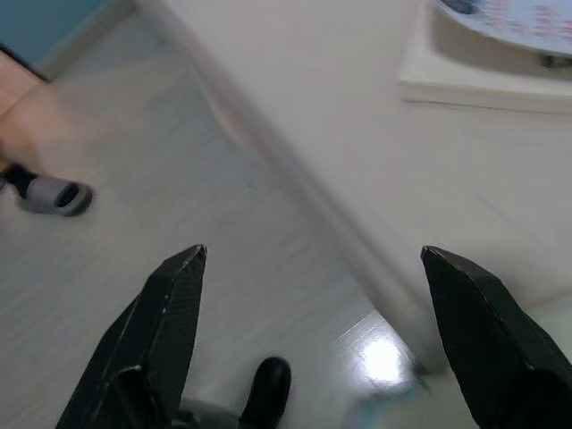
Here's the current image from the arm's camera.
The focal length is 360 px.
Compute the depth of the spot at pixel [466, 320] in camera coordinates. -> 8 centimetres
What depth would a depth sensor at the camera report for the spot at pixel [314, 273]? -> 82 centimetres
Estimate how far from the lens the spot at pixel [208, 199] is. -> 92 centimetres
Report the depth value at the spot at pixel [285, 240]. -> 85 centimetres
